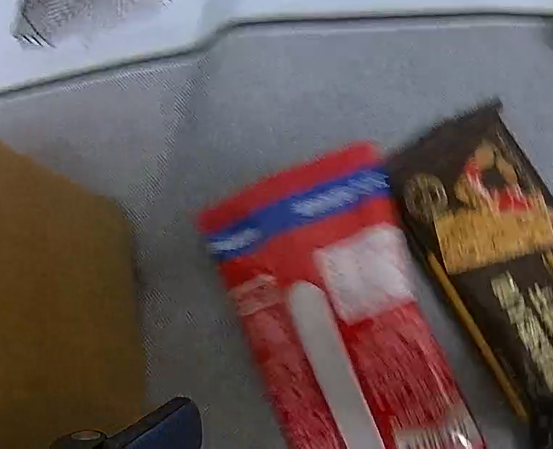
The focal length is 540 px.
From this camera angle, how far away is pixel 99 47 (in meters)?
0.236

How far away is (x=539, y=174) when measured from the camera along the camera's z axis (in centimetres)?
17.1

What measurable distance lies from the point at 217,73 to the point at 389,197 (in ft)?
0.295

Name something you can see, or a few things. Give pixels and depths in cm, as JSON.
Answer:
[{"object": "red snack packet", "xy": [355, 341], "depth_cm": 16.8}]

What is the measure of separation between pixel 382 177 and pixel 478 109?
4.5 cm

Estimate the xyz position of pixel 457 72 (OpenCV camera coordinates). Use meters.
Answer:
(0.066, -0.058, 0.188)

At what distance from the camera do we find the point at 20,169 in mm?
152

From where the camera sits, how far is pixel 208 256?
19.6cm

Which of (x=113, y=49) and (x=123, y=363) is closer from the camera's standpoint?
(x=123, y=363)

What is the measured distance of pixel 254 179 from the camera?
0.197 metres

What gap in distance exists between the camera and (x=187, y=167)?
207 millimetres

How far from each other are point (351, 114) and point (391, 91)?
17 mm

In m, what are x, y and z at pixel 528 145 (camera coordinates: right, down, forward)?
(0.087, -0.030, 0.174)

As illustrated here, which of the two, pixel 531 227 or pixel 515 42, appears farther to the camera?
pixel 515 42

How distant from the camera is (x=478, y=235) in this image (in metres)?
0.160

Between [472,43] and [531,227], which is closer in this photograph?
[531,227]

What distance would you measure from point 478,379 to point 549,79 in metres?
0.114

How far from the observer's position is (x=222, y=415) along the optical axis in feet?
0.588
